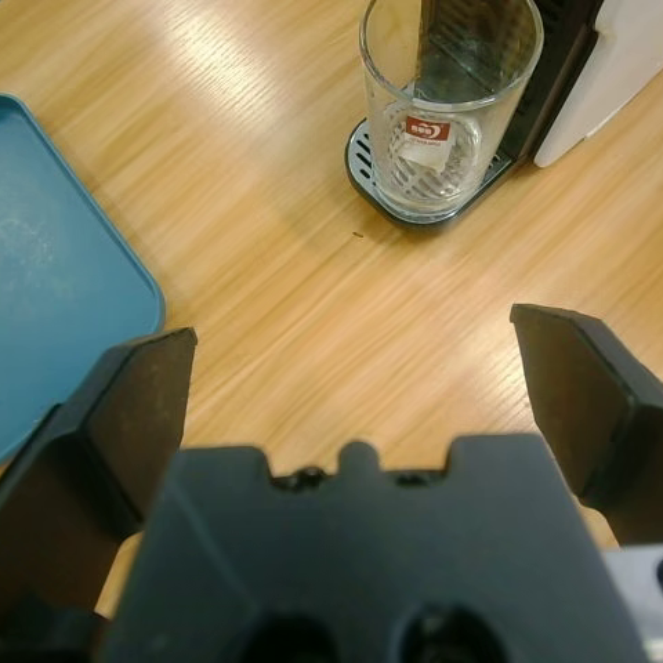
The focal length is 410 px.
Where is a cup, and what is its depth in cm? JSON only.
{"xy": [446, 62], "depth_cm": 22.5}
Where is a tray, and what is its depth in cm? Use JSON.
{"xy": [20, 279], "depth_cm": 27.0}
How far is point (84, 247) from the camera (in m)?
0.271
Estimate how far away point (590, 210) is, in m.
0.258
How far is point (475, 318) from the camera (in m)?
0.250
